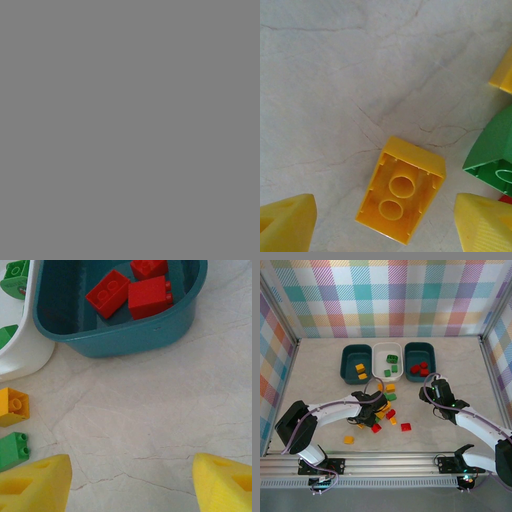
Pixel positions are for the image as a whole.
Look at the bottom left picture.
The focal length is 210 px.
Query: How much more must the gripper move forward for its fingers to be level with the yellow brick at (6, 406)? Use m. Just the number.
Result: 0.119
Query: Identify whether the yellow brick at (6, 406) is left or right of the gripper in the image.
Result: left
